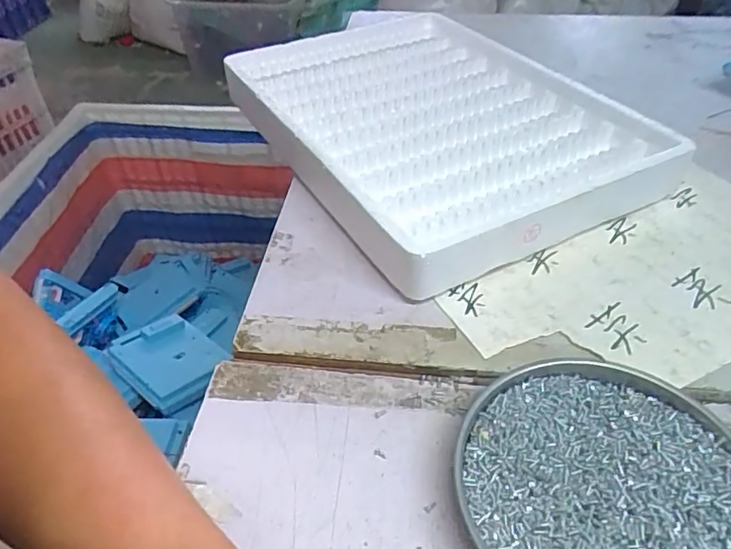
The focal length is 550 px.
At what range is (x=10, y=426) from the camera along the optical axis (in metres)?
0.211

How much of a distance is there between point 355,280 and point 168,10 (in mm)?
2114

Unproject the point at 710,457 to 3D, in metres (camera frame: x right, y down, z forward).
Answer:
(0.164, 0.087, 0.260)

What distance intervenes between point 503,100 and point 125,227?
3.521ft

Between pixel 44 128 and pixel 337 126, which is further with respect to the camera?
pixel 44 128

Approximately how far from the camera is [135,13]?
2.259 m

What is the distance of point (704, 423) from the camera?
0.886 feet

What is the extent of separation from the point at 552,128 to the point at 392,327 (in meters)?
0.230

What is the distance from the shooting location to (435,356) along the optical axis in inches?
12.57

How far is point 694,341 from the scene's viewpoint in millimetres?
322

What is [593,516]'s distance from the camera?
252 mm

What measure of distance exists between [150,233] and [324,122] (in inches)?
38.08

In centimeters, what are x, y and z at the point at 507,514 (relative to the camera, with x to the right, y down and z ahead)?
(6.6, 11.2, 25.3)

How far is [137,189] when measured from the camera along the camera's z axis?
124.2 cm

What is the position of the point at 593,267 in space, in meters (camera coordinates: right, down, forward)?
(0.152, -0.005, 0.370)

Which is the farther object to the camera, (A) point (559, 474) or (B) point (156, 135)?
(B) point (156, 135)

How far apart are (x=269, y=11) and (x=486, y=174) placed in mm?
1802

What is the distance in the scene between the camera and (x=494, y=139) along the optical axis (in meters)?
0.441

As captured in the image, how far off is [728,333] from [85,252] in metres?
1.174

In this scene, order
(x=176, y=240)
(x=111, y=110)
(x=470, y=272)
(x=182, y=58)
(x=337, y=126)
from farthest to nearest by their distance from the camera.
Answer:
(x=182, y=58) → (x=176, y=240) → (x=111, y=110) → (x=337, y=126) → (x=470, y=272)

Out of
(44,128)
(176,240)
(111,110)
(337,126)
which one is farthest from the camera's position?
(44,128)

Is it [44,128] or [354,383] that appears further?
[44,128]

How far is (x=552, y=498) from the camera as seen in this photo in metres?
0.260
